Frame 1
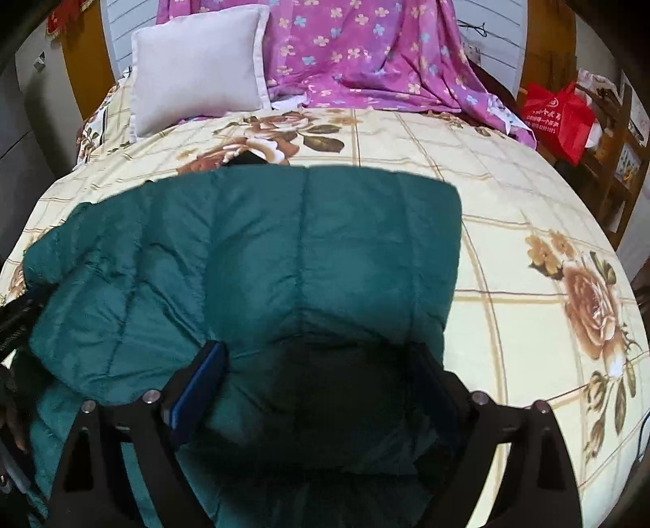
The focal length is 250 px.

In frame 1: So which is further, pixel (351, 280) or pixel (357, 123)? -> pixel (357, 123)
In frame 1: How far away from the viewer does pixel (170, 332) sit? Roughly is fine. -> about 4 in
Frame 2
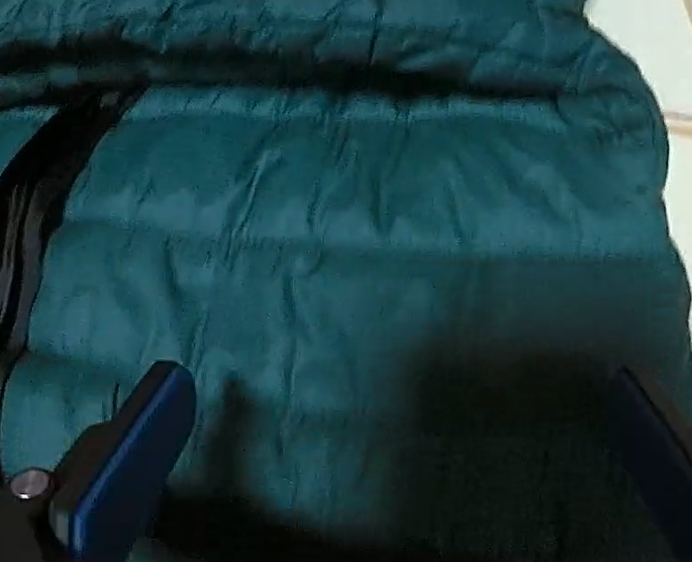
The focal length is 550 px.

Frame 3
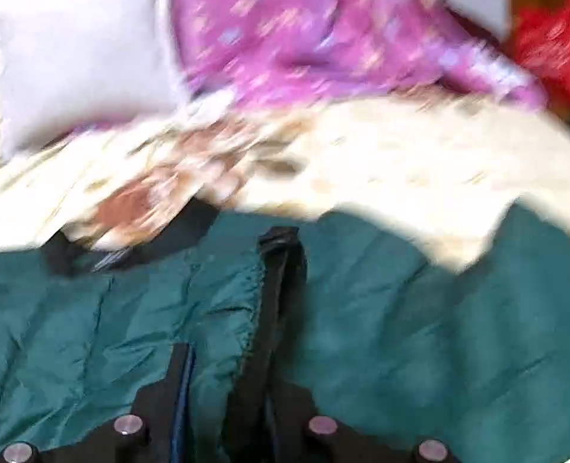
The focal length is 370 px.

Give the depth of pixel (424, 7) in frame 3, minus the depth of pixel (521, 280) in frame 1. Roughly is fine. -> 20 in
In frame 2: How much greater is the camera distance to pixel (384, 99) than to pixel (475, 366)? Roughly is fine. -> about 2 in
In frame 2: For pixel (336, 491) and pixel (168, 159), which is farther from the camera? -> pixel (168, 159)
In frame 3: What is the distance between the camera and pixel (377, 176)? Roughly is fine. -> about 15 in
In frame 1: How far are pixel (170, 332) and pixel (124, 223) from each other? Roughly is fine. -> about 3 in
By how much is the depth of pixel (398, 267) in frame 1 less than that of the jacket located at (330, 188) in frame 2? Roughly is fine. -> 2 in
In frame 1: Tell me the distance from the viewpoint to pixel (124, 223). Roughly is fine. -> about 5 in
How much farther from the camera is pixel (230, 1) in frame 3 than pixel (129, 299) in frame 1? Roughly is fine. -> 24 in
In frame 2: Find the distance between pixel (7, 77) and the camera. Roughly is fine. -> about 8 in
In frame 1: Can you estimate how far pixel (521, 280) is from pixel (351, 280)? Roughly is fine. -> about 7 in
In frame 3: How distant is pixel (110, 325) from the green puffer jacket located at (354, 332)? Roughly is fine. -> about 5 in
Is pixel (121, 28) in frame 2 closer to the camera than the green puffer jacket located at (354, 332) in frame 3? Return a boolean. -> true
